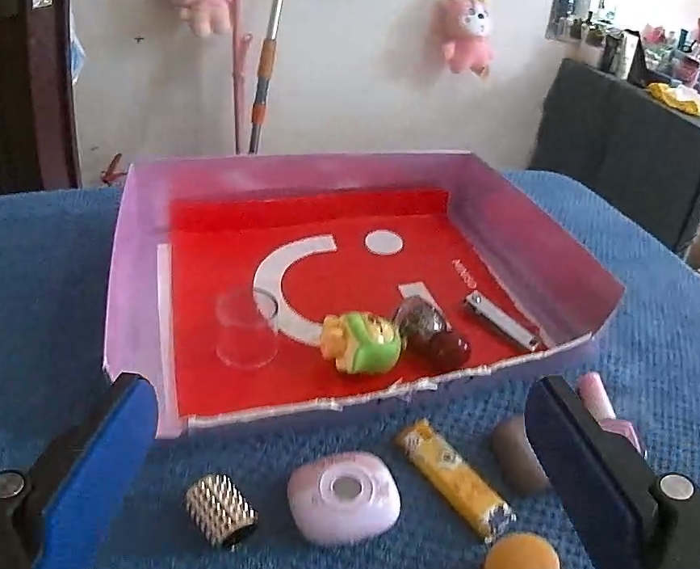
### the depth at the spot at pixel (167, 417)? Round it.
25cm

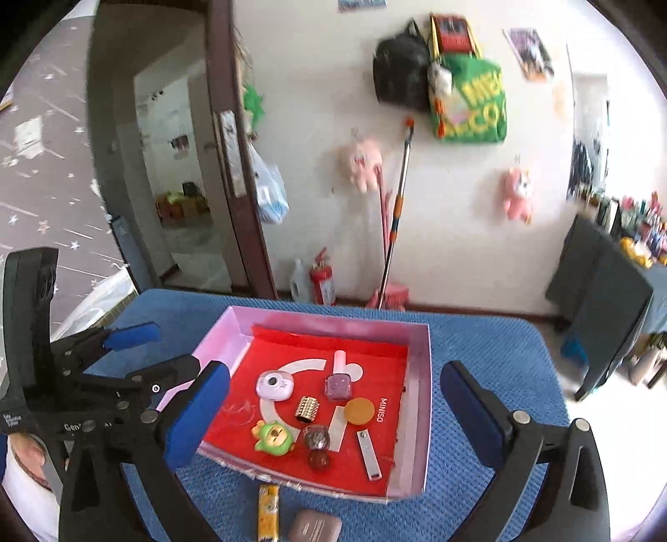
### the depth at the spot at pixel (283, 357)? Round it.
38cm

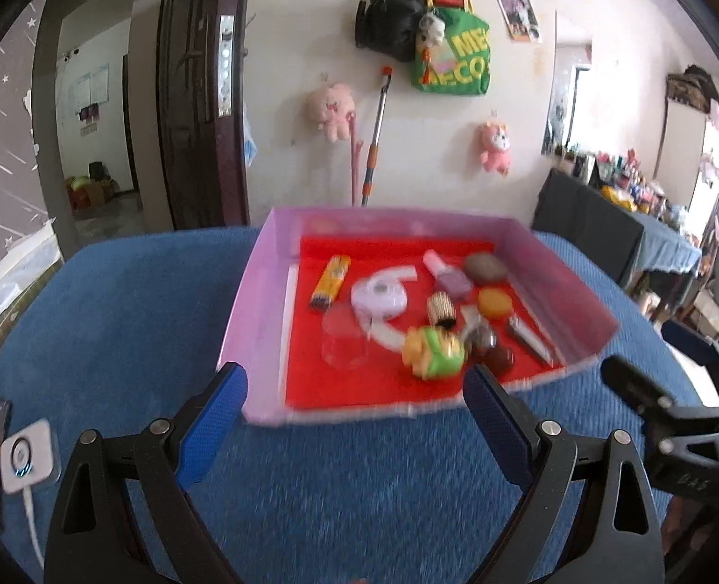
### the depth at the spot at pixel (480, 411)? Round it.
9cm

